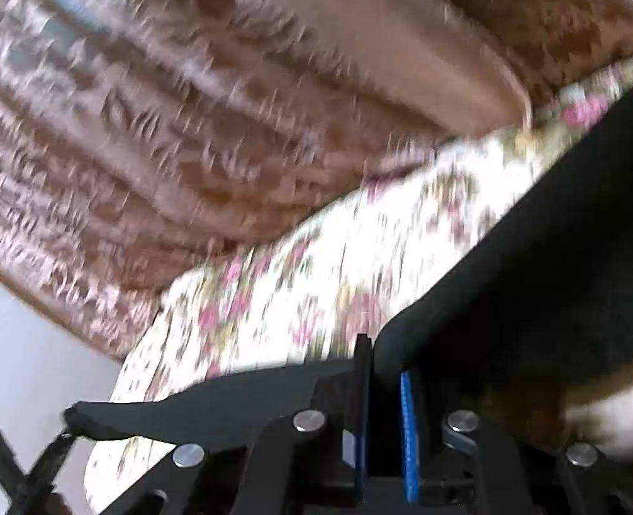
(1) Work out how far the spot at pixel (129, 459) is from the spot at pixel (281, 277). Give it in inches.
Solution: 20.9 in or so.
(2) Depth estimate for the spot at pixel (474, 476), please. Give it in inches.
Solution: Looks like 2.4 in.
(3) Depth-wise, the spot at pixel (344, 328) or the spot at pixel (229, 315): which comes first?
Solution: The spot at pixel (344, 328) is nearer the lens.
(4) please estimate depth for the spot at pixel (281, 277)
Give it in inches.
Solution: It's about 21.6 in away.
